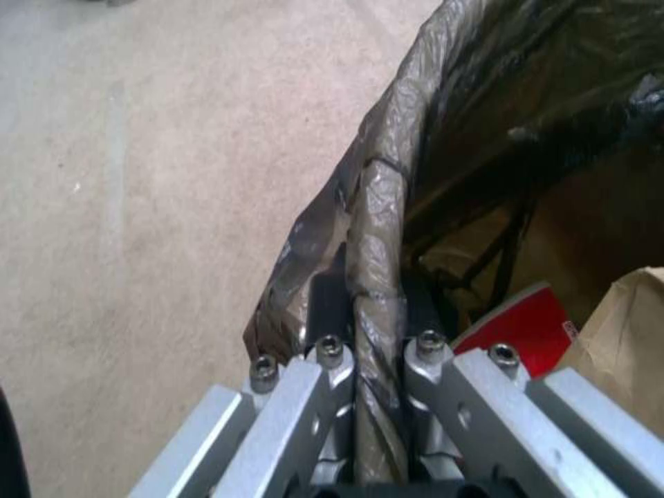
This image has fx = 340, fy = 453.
Let me know the depth of pixel (x=479, y=63). [metres] Digits only.
0.170
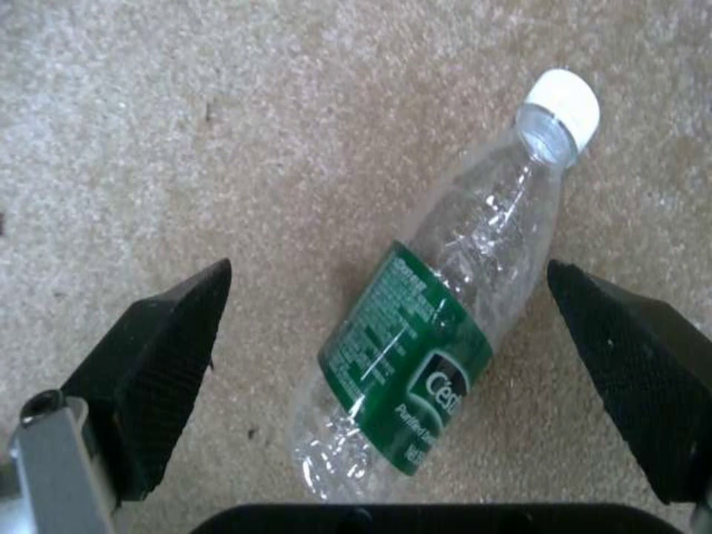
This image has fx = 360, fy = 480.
Let me know the depth of pixel (x=278, y=35). [metres] Digits only.
0.208
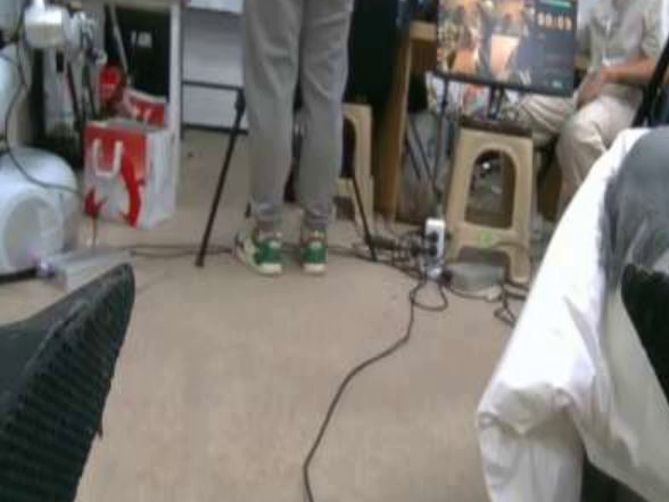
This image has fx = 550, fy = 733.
Let me know the depth of pixel (x=278, y=312). [metres] Digits only.
1.569
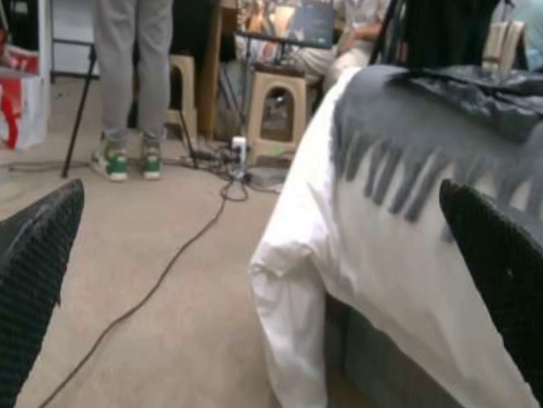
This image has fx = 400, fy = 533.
Let me know the depth of pixel (x=469, y=2). [metres] Digits only.
1.226
